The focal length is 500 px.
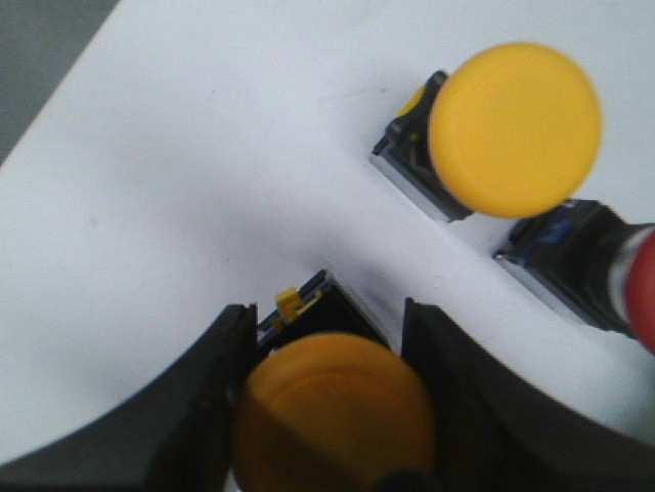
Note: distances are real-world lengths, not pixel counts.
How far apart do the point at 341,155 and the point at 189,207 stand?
0.187 ft

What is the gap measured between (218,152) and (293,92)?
0.034 meters

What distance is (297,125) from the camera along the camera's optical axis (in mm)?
180

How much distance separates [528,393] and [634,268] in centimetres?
6.2

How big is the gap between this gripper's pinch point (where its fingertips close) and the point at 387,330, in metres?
0.075

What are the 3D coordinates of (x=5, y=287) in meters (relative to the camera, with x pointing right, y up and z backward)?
(-0.110, -0.021, -0.174)

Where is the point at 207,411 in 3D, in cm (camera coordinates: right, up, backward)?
(-1.8, -2.8, -7.5)

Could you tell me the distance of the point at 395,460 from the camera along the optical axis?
9.0 centimetres

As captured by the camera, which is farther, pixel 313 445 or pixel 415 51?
pixel 415 51

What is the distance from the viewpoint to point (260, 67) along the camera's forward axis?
6.99 inches

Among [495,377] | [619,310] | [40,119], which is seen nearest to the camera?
[495,377]

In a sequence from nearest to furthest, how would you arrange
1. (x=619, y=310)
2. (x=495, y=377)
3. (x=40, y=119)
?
(x=495, y=377), (x=619, y=310), (x=40, y=119)

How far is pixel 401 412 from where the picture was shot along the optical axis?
0.303 ft

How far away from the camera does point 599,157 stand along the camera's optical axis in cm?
19.1

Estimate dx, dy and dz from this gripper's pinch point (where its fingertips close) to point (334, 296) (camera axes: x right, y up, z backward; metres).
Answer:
(0.002, 0.013, -0.023)

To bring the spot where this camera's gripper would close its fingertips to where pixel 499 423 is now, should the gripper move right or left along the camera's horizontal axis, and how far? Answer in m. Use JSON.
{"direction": "right", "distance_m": 0.023}

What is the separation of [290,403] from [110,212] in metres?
0.114

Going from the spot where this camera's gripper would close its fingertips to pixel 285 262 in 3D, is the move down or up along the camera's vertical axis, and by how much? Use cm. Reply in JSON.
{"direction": "up", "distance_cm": 1.9}

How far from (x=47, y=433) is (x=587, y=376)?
0.199 m

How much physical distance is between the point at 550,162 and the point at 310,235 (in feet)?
0.302

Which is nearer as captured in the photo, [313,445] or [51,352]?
[313,445]

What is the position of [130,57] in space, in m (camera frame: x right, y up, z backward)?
(-0.068, 0.057, -0.174)

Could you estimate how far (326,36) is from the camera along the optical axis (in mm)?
179

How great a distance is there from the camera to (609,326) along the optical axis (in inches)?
6.15

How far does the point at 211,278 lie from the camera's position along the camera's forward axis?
7.09 inches

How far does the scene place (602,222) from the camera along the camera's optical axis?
15.7 centimetres
